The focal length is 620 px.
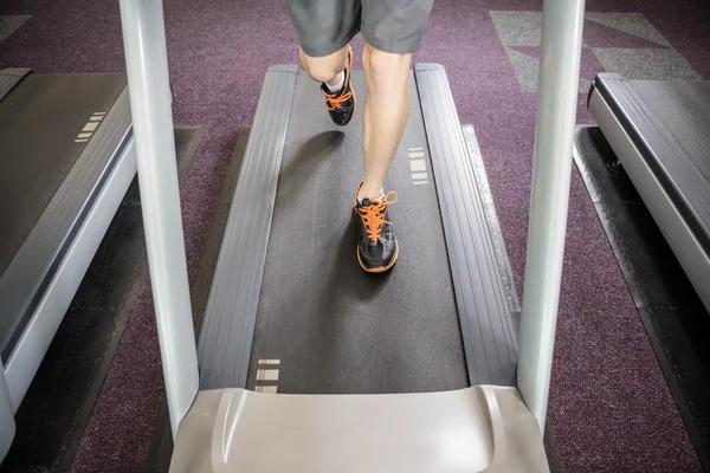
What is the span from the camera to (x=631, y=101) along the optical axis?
2.04m

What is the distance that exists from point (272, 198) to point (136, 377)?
2.06 feet

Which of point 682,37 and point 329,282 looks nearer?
point 329,282

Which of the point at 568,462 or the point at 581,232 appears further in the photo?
the point at 581,232

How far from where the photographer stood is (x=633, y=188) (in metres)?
1.99

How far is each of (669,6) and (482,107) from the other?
1545mm

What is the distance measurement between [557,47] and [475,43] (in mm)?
2117

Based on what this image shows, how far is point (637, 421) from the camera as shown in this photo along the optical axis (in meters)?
1.32

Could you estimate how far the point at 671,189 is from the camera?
66.0 inches

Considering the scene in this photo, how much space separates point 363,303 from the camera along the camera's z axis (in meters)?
1.46

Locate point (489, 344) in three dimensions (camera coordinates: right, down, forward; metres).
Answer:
(0.29, 0.23, 1.32)

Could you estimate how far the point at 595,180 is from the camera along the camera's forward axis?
2.03 m

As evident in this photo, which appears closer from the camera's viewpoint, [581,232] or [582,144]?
[581,232]

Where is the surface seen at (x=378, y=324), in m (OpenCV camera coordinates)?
(0.05, 0.20, 1.40)

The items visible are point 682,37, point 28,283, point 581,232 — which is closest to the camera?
point 28,283

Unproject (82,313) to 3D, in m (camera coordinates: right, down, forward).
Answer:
(-0.69, 0.20, 1.56)

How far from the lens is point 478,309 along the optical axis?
55.8 inches

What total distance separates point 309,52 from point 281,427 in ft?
2.90

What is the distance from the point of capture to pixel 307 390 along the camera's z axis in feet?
4.07

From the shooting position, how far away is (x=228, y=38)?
2990 mm

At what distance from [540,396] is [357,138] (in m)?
1.17

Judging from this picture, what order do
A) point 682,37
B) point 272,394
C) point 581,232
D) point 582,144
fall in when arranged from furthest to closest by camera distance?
point 682,37 > point 582,144 > point 581,232 > point 272,394

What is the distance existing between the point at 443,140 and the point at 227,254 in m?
0.81
